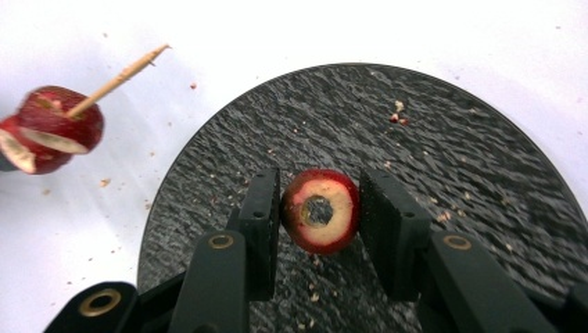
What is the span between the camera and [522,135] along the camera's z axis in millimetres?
139

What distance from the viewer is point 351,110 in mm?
167

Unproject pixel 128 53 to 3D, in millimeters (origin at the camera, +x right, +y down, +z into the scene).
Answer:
(-133, -91, 241)

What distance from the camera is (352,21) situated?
203 millimetres

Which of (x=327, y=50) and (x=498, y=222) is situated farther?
(x=327, y=50)

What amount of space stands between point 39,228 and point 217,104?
0.501 feet

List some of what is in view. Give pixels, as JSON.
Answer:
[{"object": "thin wooden skewer", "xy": [121, 78]}]

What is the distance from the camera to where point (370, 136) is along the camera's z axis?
16.4 centimetres

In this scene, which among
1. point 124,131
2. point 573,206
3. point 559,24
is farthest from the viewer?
point 124,131

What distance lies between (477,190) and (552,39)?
0.11 m

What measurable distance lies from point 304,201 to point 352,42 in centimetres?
14.2

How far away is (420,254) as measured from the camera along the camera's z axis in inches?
2.74

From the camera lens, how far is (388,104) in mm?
162

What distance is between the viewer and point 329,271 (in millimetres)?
154

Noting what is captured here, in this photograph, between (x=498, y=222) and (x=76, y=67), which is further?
(x=76, y=67)

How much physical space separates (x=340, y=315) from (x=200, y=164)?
0.11 metres

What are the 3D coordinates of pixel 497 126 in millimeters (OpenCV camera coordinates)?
(98, -19, 143)

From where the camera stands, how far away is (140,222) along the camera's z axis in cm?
19.5
